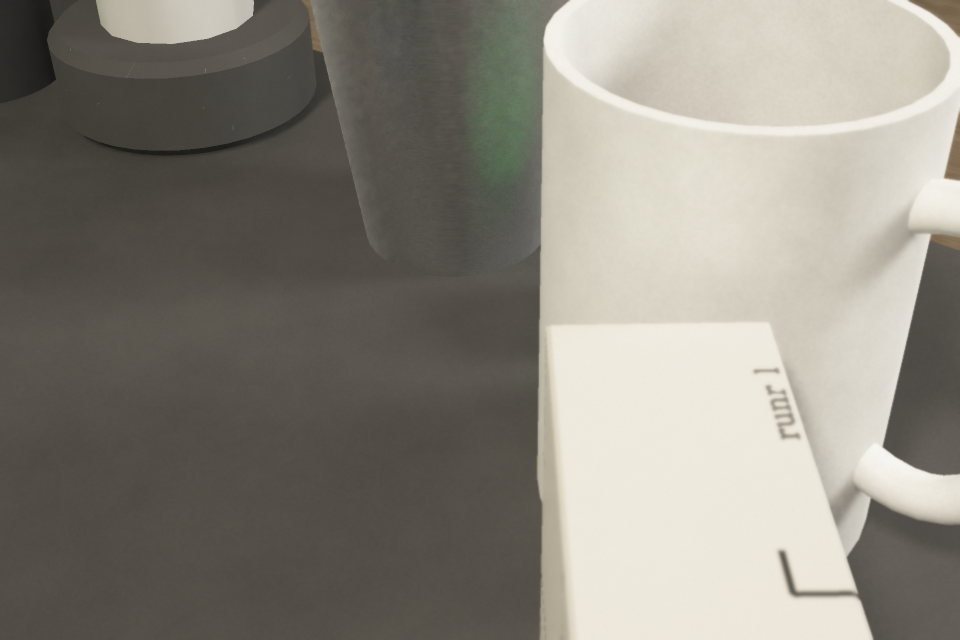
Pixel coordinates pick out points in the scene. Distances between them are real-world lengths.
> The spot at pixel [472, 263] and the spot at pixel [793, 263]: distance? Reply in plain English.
From the spot at pixel [472, 263] to the spot at pixel [793, 263] it is 16.3cm.
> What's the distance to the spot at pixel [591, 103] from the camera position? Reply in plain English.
Along the camera's viewing axis, the spot at pixel [591, 103] is 21.8cm out.
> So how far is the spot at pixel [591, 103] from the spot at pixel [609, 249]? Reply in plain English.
The spot at pixel [591, 103] and the spot at pixel [609, 249] sit about 2.8cm from each other.
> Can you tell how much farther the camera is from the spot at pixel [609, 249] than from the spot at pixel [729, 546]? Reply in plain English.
Behind the spot at pixel [729, 546], at a greater camera distance, sits the spot at pixel [609, 249], by 6.1cm.
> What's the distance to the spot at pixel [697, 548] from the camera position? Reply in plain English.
The picture puts the spot at pixel [697, 548] at a depth of 16.8cm.
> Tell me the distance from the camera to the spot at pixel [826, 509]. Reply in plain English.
The spot at pixel [826, 509] sits 17.4cm from the camera.
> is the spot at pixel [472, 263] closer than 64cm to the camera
yes
